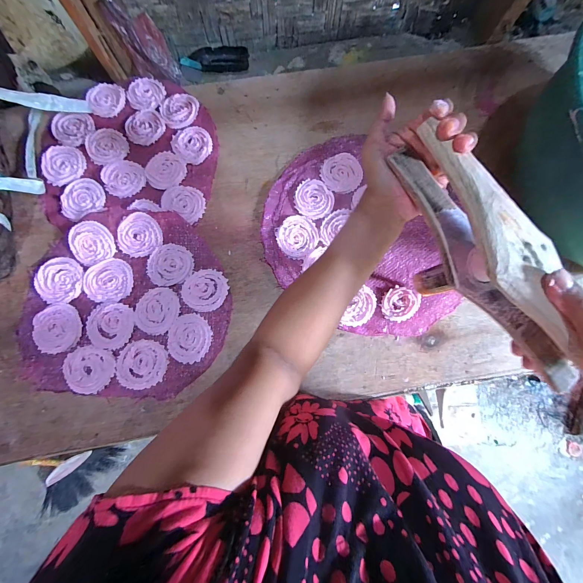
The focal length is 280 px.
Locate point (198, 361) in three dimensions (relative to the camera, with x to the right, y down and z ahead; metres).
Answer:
(-0.148, 0.113, 0.443)

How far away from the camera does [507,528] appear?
0.715ft

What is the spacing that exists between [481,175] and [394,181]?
77 mm

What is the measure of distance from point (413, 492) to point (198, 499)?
0.167 meters

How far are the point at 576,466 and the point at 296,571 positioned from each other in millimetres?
1788

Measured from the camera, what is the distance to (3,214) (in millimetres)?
430

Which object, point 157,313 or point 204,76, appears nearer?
point 157,313

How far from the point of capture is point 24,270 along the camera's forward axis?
1.559 feet

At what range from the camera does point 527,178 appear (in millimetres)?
441

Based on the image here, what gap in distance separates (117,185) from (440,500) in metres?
0.630

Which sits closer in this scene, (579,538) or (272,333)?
(272,333)

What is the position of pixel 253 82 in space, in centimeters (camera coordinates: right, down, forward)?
(-7.7, -42.3, 56.1)

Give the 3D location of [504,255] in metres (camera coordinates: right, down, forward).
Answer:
(0.179, -0.030, 0.233)

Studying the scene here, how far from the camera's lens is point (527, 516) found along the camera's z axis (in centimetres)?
120.2

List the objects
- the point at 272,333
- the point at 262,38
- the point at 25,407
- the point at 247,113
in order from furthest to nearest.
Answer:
the point at 262,38 > the point at 247,113 > the point at 25,407 > the point at 272,333

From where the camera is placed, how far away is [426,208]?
0.283m

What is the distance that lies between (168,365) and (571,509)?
183.1cm

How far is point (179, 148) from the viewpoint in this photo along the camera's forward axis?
0.518 m

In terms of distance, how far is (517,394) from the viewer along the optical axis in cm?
131.2

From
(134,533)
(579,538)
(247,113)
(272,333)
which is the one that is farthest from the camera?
(579,538)

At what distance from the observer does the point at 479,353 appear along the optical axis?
0.450 metres

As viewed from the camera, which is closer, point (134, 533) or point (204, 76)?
point (134, 533)

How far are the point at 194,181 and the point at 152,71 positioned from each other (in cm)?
33.6
